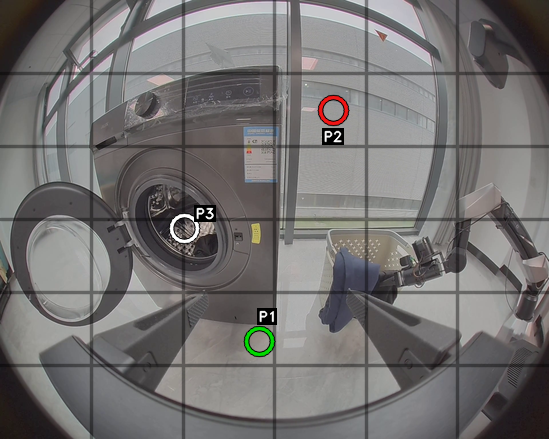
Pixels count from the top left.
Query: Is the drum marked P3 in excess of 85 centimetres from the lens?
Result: No.
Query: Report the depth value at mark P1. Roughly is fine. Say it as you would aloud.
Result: Forty-nine centimetres.
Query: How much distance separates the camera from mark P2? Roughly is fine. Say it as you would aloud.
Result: Eighty-five centimetres.
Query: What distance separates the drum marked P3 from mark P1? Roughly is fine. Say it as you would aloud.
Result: Sixty-one centimetres.
